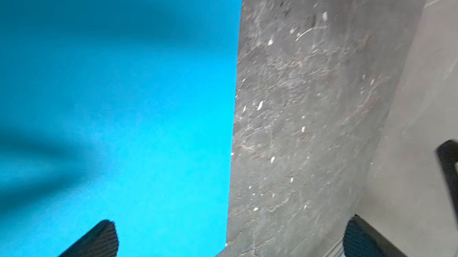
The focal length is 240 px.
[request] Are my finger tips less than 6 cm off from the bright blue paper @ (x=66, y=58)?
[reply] No.
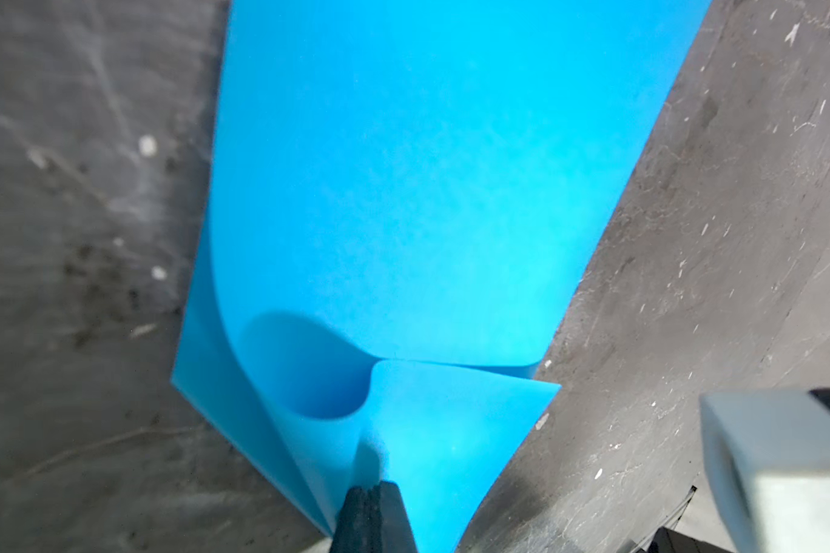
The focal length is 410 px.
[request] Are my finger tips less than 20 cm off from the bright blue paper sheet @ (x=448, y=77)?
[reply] Yes.
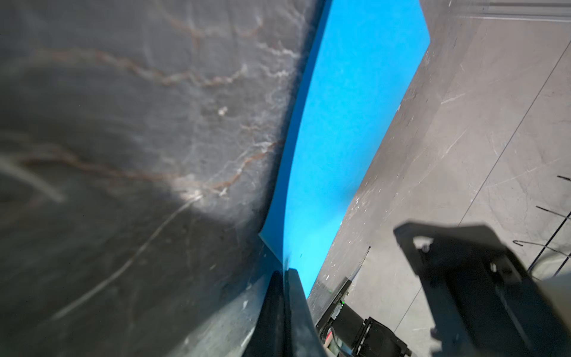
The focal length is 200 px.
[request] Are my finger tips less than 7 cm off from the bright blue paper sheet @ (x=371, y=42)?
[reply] No.
